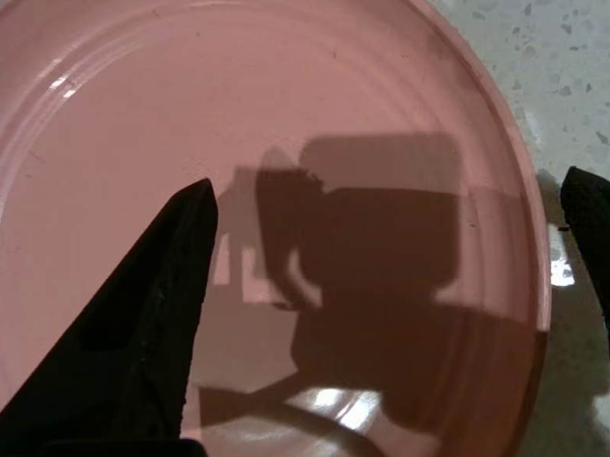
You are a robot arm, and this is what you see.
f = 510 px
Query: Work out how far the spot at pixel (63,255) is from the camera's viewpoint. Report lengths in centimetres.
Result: 17.8
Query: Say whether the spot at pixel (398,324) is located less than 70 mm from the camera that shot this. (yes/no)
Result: No.
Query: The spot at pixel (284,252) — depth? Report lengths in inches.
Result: 6.1
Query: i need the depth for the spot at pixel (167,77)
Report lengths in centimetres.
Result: 16.7
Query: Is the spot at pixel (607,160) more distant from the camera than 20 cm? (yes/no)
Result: No.
